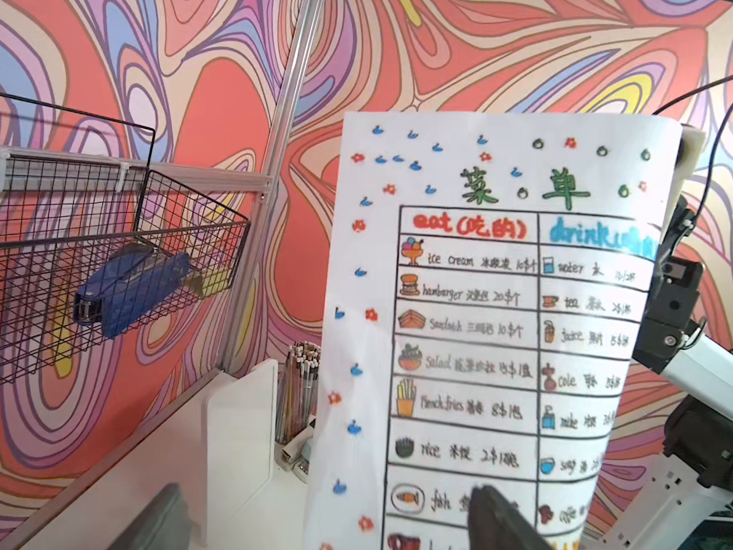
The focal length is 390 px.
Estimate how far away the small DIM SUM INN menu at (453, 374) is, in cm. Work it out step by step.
Actual size ≈ 14.3 cm
Edge pixels: (321, 362), (621, 390)
Apparent size = √((621 - 321)² + (390 - 362)²) = 301 px
Distance = focal length · actual size / apparent size = 390 · 14.3 / 301 = 18.5 cm
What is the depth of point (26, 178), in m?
0.337
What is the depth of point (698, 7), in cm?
61.8
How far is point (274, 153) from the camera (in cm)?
85.0
